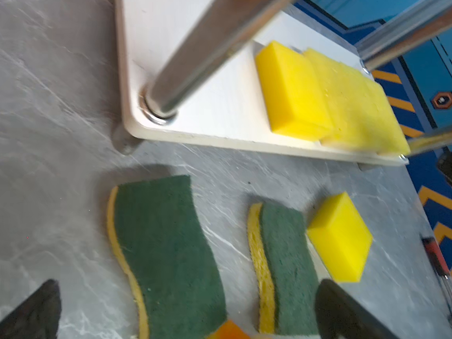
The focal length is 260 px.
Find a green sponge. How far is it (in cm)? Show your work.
Position in the image: (160, 246)
Endpoints: (127, 276), (212, 254)
Span in pixels = √((212 − 127)² + (276 − 254)²) = 88 px
Physical span ≈ 6.8 cm
Distance = focal length × physical span / span in pixels = 260 × 6.8 / 88 = 20.1 cm
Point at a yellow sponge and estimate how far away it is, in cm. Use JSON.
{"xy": [339, 233], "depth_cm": 31.4}
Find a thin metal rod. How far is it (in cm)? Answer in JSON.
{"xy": [425, 24], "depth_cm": 43.1}
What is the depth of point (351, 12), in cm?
68.1
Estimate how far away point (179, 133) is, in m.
0.19
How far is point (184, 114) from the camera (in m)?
0.20
